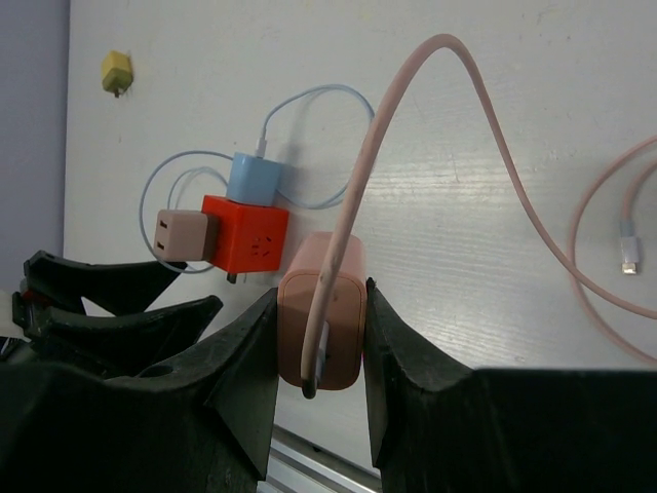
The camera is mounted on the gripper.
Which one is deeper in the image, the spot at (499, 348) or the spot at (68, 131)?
the spot at (68, 131)
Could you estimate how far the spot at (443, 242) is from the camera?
287 mm
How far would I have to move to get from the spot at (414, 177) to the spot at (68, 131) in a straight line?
714 mm
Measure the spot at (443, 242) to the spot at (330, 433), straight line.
198 mm
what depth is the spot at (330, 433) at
353 mm
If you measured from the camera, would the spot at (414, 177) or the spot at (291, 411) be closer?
the spot at (414, 177)
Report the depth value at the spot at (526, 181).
254 mm
